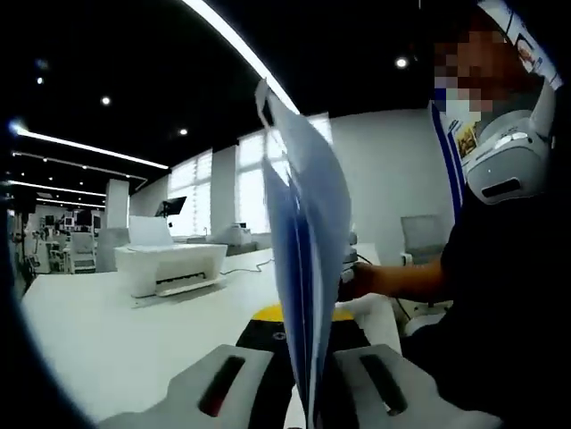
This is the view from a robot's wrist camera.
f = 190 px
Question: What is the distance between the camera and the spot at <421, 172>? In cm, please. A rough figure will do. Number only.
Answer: 217

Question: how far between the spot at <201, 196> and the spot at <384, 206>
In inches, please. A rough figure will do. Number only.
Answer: 132

